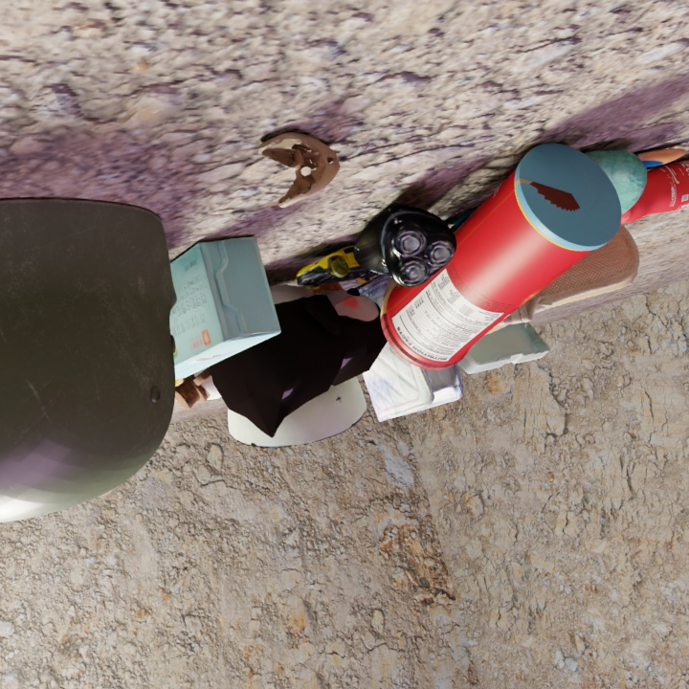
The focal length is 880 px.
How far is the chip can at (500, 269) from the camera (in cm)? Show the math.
Edges: (599, 166), (406, 359)
True size across the view ≈ 21.0 cm
Apparent size = √((599 − 406)² + (359 − 166)²) = 273 px
Distance = focal length × true size ÷ apparent size = 880 × 21.0 ÷ 273 = 67.7 cm
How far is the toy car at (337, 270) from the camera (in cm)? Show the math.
Edges: (295, 281), (380, 275)
True size across the view ≈ 7.4 cm
Apparent size = √((380 − 295)² + (281 − 275)²) = 85 px
Distance = focal length × true size ÷ apparent size = 880 × 7.4 ÷ 85 = 76.6 cm
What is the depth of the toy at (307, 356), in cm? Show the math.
Edges: (210, 368), (370, 367)
True size across the view ≈ 15.5 cm
Apparent size = √((370 − 210)² + (368 − 367)²) = 160 px
Distance = focal length × true size ÷ apparent size = 880 × 15.5 ÷ 160 = 85.2 cm
